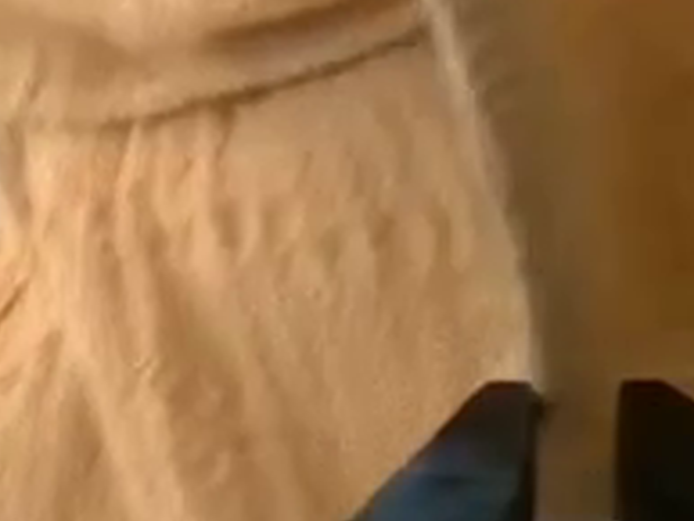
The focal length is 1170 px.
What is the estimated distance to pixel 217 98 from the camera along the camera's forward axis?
0.584 feet

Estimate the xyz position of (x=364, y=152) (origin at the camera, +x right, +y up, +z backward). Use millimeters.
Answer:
(3, 15, -160)

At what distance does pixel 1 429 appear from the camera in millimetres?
163

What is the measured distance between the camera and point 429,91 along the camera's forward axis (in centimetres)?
16.0

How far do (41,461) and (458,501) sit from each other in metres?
0.094

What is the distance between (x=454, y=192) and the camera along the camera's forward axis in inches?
5.89

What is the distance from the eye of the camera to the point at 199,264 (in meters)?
0.162

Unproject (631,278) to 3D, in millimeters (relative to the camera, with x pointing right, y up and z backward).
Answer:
(33, -2, -131)

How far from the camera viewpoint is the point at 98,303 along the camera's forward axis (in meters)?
0.165

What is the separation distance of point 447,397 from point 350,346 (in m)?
0.016

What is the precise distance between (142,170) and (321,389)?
0.051 metres

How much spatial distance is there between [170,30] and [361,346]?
0.065m

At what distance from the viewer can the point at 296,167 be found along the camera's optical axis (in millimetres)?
164

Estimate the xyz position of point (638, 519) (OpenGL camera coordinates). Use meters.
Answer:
(0.024, -0.021, -0.094)

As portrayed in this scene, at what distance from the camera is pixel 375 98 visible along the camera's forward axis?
164 millimetres

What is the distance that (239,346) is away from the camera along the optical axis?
15.2cm
